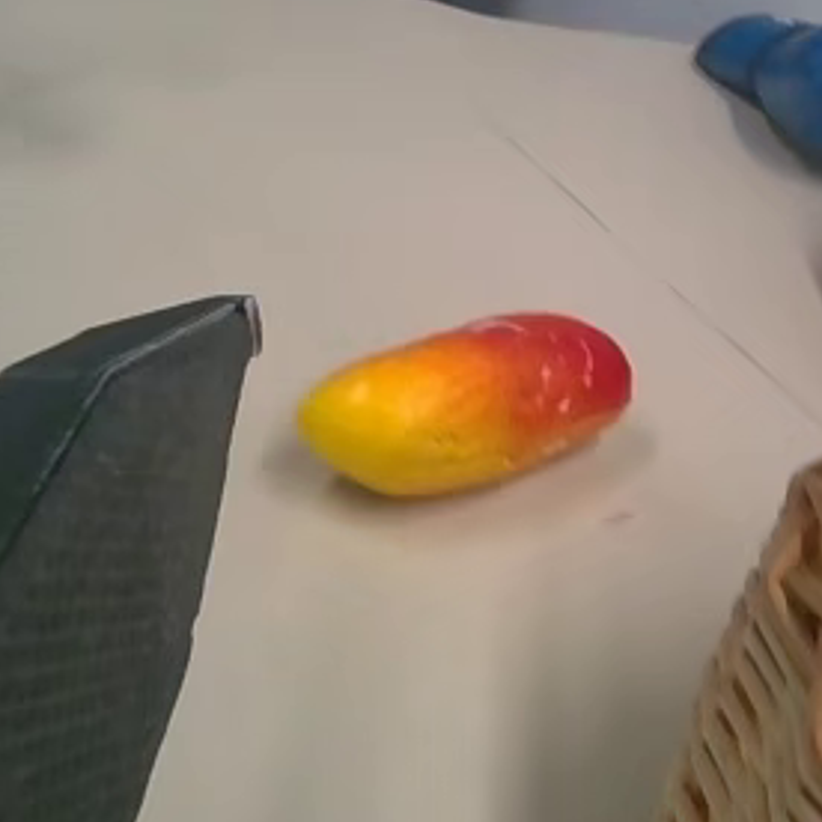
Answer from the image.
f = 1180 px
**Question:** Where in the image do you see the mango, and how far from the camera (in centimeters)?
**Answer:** (466,403), 32.6 cm

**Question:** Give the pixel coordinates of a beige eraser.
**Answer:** Beige eraser not found

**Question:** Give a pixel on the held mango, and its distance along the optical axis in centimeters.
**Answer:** No held mango visible

